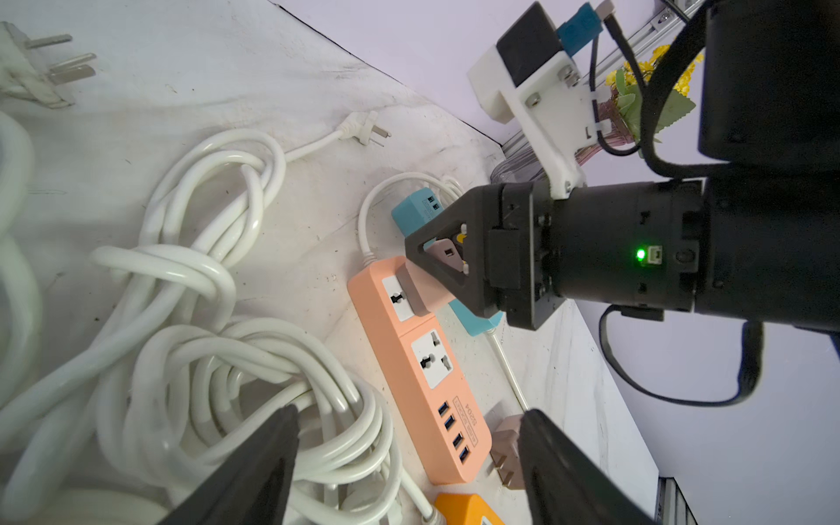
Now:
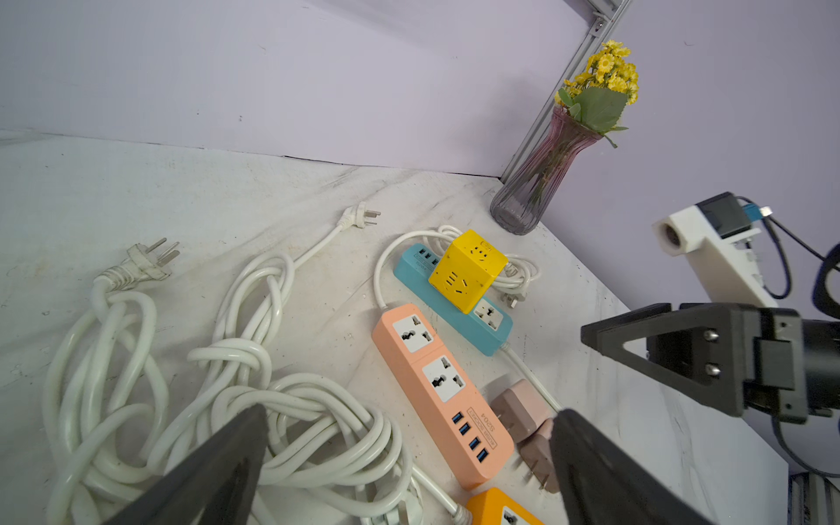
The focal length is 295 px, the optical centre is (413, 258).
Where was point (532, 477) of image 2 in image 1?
[499, 474]
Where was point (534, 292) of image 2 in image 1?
hidden
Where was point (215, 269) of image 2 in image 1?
[153, 125]
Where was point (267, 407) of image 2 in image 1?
[221, 359]
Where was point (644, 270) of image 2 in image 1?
hidden
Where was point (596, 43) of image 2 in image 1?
[653, 36]
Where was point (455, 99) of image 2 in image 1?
[501, 32]
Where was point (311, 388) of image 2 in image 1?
[287, 342]
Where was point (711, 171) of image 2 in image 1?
hidden
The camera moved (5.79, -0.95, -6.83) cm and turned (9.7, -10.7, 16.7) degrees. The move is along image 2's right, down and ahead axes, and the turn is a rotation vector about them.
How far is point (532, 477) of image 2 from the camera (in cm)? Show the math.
Match in image 1: (499, 474)
Lens distortion: small, but non-square pixels can throw off triangulation
Depth by eye ≈ 27.6 cm
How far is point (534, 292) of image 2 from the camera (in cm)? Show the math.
Match in image 1: hidden, so can't triangulate
Depth by eye ≈ 49.8 cm
